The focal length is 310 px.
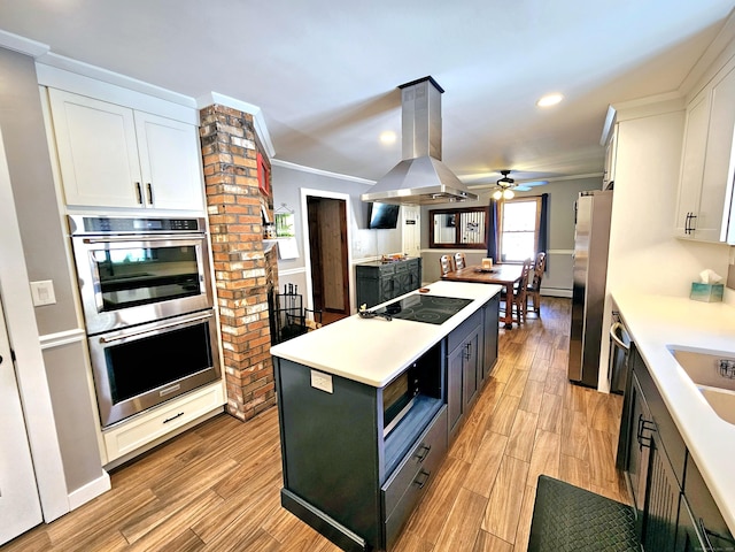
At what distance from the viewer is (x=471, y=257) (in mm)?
7180

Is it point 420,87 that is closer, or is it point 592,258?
point 420,87

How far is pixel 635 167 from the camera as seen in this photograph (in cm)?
249

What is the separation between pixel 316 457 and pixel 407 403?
584 millimetres

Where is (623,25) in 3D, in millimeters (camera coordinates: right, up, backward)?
(1264, 1236, -1538)

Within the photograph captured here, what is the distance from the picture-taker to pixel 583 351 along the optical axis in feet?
9.51

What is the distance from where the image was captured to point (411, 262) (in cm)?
621

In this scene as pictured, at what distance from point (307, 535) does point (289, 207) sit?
3582 millimetres

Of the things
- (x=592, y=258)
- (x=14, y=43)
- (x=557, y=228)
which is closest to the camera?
(x=14, y=43)

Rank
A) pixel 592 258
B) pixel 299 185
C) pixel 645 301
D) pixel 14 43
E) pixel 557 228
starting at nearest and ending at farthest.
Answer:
pixel 14 43
pixel 645 301
pixel 592 258
pixel 299 185
pixel 557 228

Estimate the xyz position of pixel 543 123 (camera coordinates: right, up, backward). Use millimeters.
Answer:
(1664, 1437, -2936)

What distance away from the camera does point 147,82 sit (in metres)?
1.97

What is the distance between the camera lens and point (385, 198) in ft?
7.23

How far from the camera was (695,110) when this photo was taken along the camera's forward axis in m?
2.07

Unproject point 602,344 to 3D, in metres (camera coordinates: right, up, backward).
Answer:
(2.13, -0.62, -2.82)

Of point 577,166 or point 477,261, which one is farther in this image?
point 477,261

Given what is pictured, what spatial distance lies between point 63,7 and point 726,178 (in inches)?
125

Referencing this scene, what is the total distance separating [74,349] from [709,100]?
397 cm

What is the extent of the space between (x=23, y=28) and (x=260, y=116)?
4.30 ft

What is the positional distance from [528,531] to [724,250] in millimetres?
2423

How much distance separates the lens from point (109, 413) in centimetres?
191

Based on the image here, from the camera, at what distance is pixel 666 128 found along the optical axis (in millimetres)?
2367

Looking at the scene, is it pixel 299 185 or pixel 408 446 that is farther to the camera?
pixel 299 185
